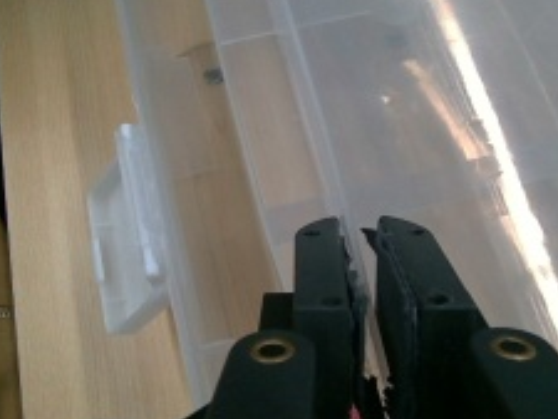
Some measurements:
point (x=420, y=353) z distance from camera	3.0 in.
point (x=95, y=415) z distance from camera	10.1 in.
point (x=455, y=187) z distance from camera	8.3 in.
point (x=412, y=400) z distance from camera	3.0 in.
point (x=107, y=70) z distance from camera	13.7 in.
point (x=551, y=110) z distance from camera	8.4 in.
